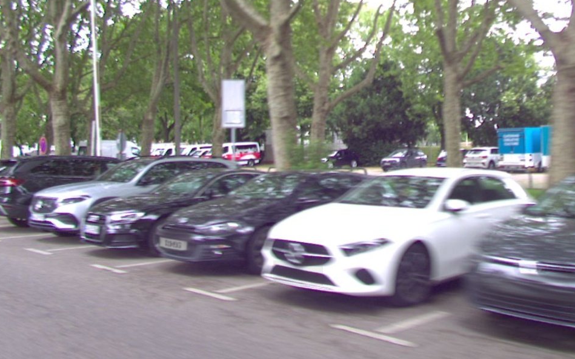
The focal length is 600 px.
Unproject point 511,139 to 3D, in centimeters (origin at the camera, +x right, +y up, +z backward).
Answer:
(1297, 224, -3355)

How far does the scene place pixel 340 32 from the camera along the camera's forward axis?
1171 inches

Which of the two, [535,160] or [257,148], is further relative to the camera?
[257,148]

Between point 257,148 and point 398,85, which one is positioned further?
point 257,148

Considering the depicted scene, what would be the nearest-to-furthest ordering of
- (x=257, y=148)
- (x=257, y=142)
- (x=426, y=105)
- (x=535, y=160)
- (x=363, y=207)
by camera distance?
(x=363, y=207), (x=535, y=160), (x=426, y=105), (x=257, y=148), (x=257, y=142)

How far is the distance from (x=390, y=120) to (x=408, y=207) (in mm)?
41640

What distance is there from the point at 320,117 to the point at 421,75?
1953 cm

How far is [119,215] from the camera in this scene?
9.92 meters

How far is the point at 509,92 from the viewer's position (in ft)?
121

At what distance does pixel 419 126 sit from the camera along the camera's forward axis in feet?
154

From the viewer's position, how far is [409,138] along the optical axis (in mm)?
47091

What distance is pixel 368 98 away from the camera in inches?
1839

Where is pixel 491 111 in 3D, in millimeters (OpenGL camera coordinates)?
(13421, 4335, -38215)

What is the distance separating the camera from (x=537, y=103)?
37.0 m

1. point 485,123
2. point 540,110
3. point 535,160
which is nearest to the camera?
point 535,160

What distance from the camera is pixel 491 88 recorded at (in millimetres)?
38164

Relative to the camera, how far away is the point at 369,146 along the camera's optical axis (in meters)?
48.6

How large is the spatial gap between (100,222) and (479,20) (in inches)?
612

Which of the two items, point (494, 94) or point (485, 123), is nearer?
point (494, 94)

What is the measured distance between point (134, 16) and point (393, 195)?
42564 millimetres

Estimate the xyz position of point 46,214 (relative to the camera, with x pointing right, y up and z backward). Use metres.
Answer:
(-4.36, -0.59, -12.06)

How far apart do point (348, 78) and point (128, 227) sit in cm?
4754

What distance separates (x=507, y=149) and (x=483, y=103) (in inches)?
226
